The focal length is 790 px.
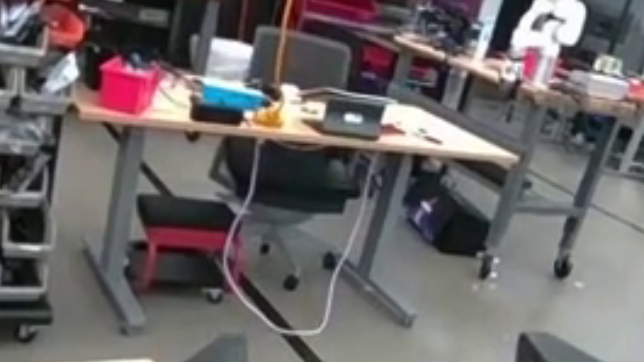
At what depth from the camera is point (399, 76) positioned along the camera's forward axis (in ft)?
14.63

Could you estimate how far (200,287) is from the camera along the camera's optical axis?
10.062 ft

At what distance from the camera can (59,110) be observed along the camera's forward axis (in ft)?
7.31

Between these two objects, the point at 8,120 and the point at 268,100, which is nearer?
the point at 8,120

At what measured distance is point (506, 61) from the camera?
3.84 m

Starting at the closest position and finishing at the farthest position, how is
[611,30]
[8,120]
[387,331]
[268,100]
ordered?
[8,120] < [268,100] < [387,331] < [611,30]

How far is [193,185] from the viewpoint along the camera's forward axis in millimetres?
3892

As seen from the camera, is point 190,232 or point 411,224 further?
point 411,224

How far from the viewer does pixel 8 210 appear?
2.31m

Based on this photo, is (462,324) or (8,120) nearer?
(8,120)

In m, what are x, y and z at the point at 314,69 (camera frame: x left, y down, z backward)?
(0.033, -0.449, -3.231)

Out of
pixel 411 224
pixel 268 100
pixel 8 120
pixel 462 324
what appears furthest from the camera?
pixel 411 224

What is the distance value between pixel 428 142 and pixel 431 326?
0.78 m

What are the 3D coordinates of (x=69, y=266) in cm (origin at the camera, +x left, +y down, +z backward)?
(97.7, 33.0, -298.9)

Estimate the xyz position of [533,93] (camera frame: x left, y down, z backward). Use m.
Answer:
(-0.964, -0.395, -3.654)

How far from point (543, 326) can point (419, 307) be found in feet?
1.94

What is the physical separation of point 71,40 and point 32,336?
3.085ft

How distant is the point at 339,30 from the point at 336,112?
98.12 inches

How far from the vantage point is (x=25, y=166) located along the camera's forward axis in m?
2.29

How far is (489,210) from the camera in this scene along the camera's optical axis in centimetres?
426.2

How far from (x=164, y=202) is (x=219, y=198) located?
37.7 centimetres

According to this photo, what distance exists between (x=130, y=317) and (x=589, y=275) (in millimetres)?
2696

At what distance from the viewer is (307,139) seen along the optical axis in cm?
268.1
